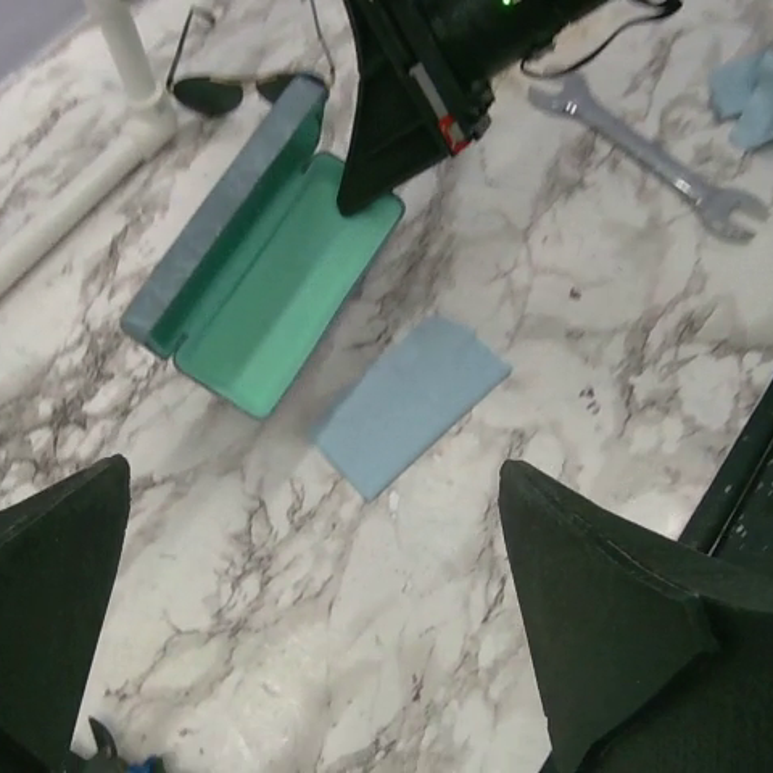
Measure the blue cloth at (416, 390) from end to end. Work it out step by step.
Real size ~ 13.8 cm
Endpoints: (335, 466), (475, 336)
Size in the image = sqrt((475 - 335)**2 + (466 - 336)**2) = 191 px
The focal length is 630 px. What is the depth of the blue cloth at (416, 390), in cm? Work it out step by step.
Distance from the camera = focal length * real size / size in the image = 630 * 13.8 / 191 = 45.5 cm
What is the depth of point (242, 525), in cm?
41.3
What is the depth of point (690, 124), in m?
0.516
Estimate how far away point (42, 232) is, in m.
0.507
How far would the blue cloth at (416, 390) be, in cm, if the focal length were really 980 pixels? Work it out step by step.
Distance from the camera = focal length * real size / size in the image = 980 * 13.8 / 191 = 70.8 cm
